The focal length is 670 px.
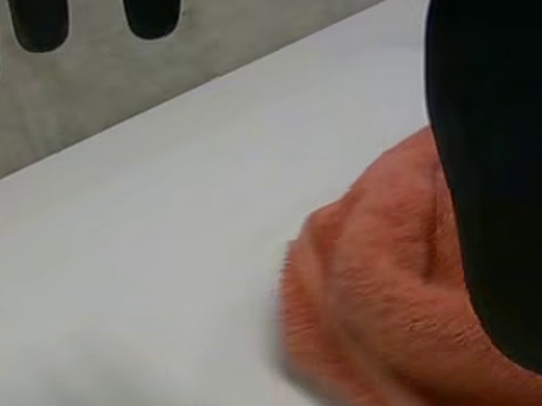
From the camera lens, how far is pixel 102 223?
462 millimetres

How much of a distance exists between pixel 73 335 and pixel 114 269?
0.07 metres

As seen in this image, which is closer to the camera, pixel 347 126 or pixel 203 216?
pixel 203 216

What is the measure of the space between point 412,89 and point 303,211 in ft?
0.64

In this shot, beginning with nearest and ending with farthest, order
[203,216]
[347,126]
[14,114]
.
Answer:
[203,216] < [347,126] < [14,114]

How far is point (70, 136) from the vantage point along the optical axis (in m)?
0.69

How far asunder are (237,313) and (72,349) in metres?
0.09

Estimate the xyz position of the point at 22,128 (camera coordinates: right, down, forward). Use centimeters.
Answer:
(-25.2, -7.7, 66.2)

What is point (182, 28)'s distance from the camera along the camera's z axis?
2.476 ft

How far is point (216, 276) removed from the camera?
355 mm

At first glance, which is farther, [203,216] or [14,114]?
[14,114]

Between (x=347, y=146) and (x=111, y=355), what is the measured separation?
230mm

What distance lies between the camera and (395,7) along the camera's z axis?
85.9cm

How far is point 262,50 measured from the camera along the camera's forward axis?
0.82m

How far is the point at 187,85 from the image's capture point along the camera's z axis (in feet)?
2.53

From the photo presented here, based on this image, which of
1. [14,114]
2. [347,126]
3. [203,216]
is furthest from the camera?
[14,114]

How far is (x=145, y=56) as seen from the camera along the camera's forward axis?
2.406 feet

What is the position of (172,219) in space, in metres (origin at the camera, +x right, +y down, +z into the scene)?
(-0.065, 0.011, 0.436)

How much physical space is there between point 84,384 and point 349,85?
1.271 feet

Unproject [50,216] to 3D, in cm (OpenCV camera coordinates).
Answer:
(-17.3, 1.0, 50.7)

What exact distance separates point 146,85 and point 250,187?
1.111 ft

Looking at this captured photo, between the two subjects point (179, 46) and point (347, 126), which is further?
point (179, 46)

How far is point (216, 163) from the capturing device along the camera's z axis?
507mm
